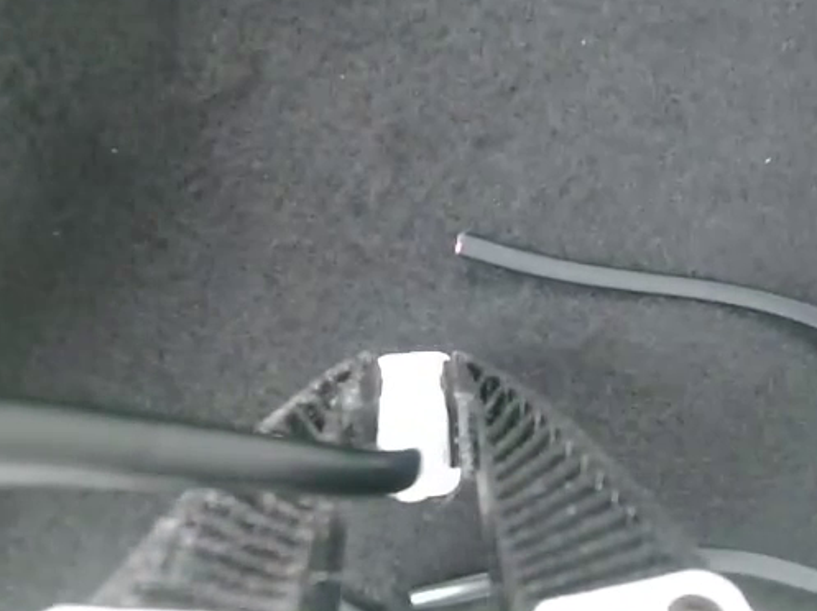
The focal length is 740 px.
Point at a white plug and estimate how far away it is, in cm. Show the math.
Position in the image: (413, 421)
Endpoints: (377, 430), (449, 423)
Span in pixels = sqrt((449 - 377)^2 + (430 - 423)^2) = 72 px
True span ≈ 1.1 cm
Depth = focal length * true span / span in pixels = 740 * 1.1 / 72 = 11.3 cm
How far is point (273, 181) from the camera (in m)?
0.160
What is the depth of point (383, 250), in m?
0.163
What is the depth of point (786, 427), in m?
0.173
